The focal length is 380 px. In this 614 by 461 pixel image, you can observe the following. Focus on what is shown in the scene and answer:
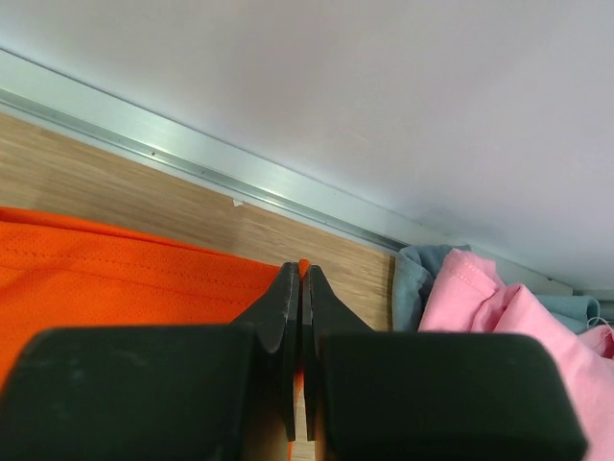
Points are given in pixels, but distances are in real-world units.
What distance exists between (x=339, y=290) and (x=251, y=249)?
0.065 metres

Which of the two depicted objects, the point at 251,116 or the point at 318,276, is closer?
the point at 318,276

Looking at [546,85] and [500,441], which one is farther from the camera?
[546,85]

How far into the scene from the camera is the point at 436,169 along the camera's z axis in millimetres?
214

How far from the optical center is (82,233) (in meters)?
0.185

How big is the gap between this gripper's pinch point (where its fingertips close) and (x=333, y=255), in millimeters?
105

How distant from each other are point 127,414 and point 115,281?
181 millimetres

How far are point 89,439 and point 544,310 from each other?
0.879ft

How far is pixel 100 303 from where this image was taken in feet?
0.616

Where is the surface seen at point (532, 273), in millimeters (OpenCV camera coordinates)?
(211, 40, 349)

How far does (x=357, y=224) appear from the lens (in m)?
0.269

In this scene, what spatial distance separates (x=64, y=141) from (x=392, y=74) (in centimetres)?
17.1

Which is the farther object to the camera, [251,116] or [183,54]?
[251,116]

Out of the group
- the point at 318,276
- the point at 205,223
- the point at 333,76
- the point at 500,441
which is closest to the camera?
the point at 500,441

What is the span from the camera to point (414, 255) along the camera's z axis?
0.260m

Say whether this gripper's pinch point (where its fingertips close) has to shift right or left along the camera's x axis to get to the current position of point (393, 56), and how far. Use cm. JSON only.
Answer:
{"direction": "right", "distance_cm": 3.5}

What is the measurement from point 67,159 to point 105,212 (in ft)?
0.110

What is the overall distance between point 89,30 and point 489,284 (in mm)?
256

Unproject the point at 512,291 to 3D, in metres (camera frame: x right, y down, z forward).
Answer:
(0.126, 0.038, 0.230)

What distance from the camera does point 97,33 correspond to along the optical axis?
0.548 feet

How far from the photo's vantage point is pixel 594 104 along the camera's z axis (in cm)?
14.0

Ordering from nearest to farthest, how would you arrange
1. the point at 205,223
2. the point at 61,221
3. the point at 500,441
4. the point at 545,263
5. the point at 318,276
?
the point at 500,441 < the point at 318,276 < the point at 61,221 < the point at 205,223 < the point at 545,263

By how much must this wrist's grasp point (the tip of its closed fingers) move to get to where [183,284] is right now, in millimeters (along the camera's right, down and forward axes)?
(-63, 11, 48)

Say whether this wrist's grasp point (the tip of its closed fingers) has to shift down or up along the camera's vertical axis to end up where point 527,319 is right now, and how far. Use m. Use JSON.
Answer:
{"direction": "down", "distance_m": 0.037}

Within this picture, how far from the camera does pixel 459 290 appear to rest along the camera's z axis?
233 mm

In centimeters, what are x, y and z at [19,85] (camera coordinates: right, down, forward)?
(-15.0, -7.5, 19.3)

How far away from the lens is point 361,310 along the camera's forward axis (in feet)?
0.834
